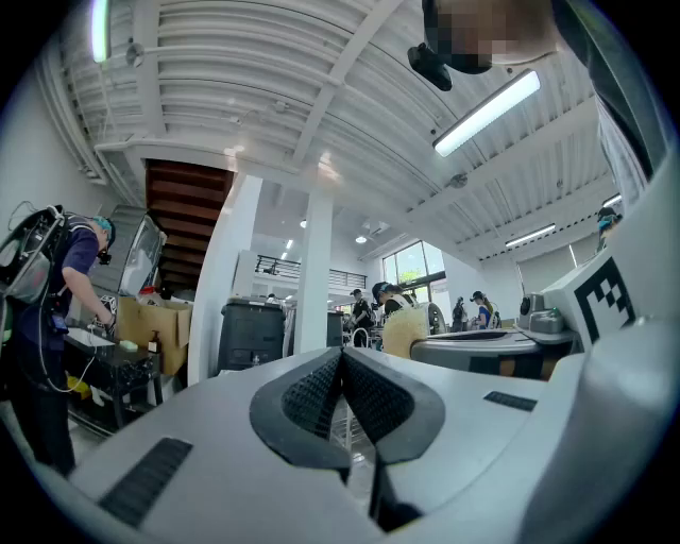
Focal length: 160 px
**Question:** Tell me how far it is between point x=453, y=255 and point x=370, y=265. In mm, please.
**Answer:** Straight line: 3349 millimetres.

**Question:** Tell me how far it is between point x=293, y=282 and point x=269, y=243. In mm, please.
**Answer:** Straight line: 1828 millimetres.

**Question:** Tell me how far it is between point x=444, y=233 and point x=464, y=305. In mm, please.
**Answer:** Straight line: 3170 millimetres.

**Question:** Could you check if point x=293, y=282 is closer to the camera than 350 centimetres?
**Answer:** nope

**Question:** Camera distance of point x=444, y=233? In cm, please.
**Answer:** 318.2 centimetres.

